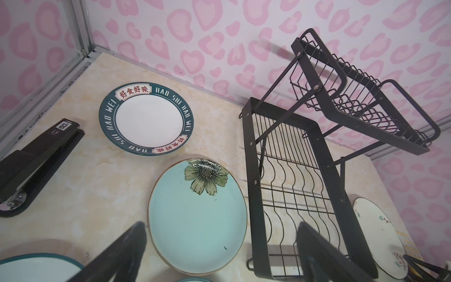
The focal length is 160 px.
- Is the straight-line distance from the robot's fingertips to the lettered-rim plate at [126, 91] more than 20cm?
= Yes.
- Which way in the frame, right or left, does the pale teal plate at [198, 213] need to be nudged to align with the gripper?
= right
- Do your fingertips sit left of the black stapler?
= No.
